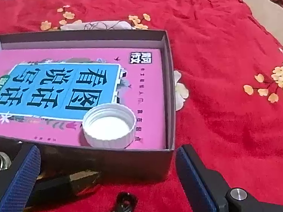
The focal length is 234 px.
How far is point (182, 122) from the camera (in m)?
0.23
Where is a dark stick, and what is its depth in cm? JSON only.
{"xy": [64, 184], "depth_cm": 17.3}
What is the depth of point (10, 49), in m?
0.40
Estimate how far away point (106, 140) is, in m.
0.20
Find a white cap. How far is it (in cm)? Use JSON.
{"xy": [110, 125], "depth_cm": 22.7}
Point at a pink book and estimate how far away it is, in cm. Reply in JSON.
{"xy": [60, 87], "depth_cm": 29.2}
